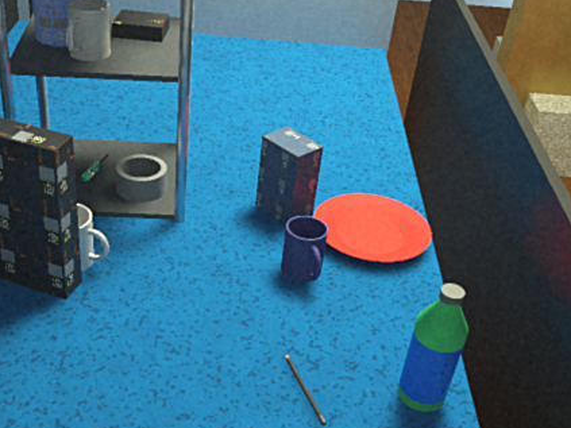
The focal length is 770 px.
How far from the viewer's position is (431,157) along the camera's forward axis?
1975 millimetres

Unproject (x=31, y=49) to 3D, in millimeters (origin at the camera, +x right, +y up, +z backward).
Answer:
(-437, 285, -1304)

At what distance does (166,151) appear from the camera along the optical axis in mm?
1608

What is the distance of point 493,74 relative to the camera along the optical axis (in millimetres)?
1543

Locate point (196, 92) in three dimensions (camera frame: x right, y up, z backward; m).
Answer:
(-0.218, 0.297, -1.881)

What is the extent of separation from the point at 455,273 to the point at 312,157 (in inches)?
18.21

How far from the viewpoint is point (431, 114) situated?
2023mm

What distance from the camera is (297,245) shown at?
4.183 ft

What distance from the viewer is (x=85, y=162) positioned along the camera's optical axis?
1540 mm

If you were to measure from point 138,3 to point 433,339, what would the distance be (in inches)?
57.93

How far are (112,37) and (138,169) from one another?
0.26 metres

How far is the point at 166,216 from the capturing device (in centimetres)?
142.0

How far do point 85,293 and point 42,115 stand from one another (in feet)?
1.68

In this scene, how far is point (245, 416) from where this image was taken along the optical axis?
3.453ft

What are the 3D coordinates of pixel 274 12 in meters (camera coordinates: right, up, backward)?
(-0.032, 0.555, -2.161)

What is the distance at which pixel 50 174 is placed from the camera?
107.8 centimetres

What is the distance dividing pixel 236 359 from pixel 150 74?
48.7 centimetres
